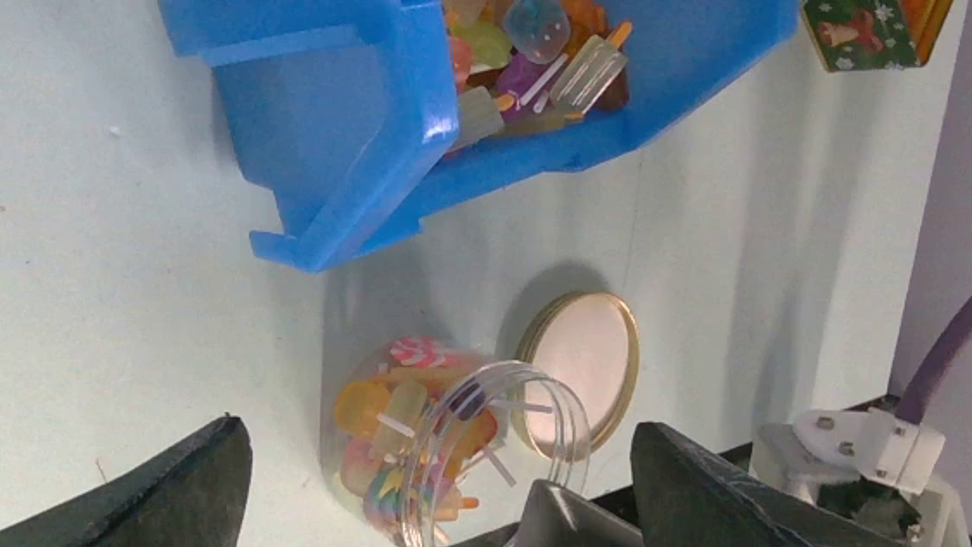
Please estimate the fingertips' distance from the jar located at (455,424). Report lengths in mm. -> Around 108 mm, I'd say.
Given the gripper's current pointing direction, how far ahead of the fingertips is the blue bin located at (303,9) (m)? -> About 0.070 m, forward only.
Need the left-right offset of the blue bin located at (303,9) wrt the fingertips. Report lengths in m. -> It's 0.027 m left.
